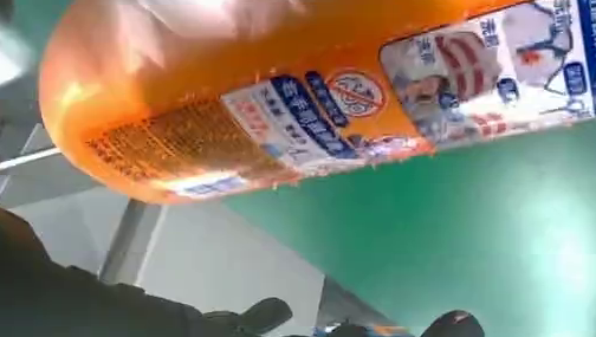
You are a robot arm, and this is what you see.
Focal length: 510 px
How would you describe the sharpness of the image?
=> The image is somewhat blurry, and the small printed text is difficult to read.
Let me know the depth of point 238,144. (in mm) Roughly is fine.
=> The depth is 152 mm.
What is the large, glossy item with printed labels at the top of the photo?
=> An orange plastic bottle
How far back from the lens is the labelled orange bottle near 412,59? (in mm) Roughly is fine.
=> Its depth is about 117 mm.
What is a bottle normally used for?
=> Holding and dispensing liquid
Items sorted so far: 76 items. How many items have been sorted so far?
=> So far, 76 items have been sorted.
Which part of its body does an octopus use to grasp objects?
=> An octopus grasps objects with its arms, which are lined with suckers.
